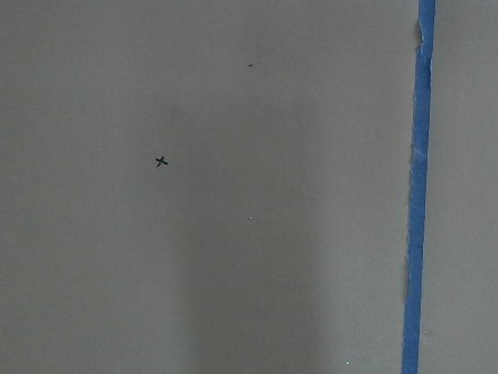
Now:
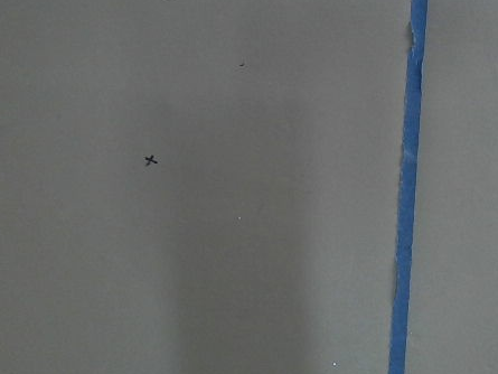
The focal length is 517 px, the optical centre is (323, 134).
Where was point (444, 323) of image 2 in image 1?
[457, 321]
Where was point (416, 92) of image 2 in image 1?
[426, 90]
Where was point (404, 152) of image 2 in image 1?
[414, 151]
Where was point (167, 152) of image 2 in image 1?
[177, 153]
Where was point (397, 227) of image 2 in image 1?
[408, 226]
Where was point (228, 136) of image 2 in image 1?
[238, 136]
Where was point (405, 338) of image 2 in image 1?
[417, 337]
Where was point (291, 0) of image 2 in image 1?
[299, 0]
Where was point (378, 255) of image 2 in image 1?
[389, 254]
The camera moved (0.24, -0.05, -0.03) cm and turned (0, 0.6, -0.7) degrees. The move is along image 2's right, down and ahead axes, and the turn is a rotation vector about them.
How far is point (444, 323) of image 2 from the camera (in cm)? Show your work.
In image 1: (457, 321)
Lens distortion: small
Without the rotation = (457, 321) rotated by (0, -0.6, 0.7) degrees = (449, 322)
Shift in x = 449 − 444 = 5 px, too small to triangulate
Depth by eye ≈ 32.9 cm
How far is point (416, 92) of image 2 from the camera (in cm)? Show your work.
In image 1: (426, 90)
Lens distortion: small
Without the rotation = (426, 90) rotated by (0, -0.6, 0.7) degrees = (421, 91)
Shift in x = 421 − 416 = 5 px, too small to triangulate
Depth by eye ≈ 32.4 cm
